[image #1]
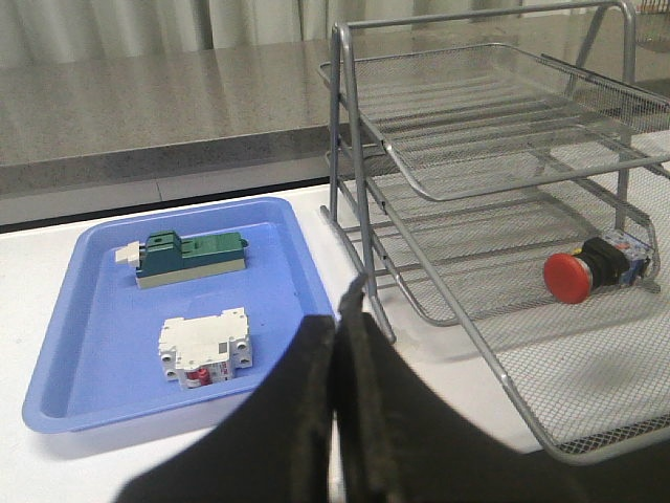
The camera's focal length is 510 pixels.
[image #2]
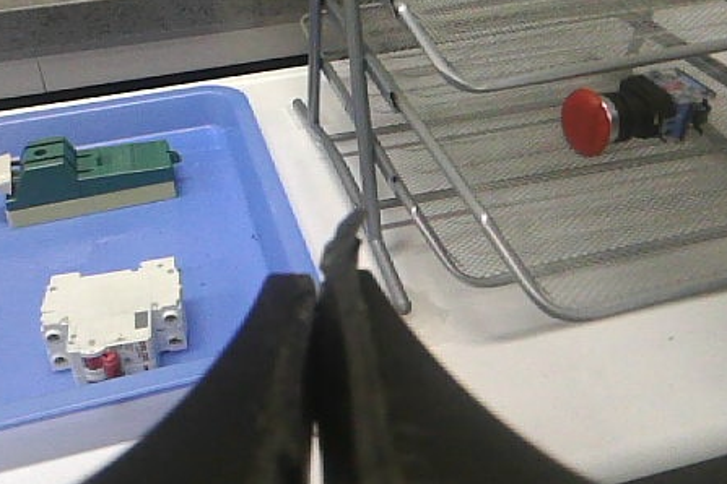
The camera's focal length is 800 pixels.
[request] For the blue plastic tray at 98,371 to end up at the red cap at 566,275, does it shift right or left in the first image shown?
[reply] right
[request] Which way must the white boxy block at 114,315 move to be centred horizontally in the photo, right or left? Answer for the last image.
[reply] right
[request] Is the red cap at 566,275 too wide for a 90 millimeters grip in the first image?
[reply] No
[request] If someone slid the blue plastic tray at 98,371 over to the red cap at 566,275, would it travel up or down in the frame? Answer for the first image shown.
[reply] up
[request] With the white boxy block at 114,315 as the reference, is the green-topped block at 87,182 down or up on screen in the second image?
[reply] up
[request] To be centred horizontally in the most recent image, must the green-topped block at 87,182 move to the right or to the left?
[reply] right
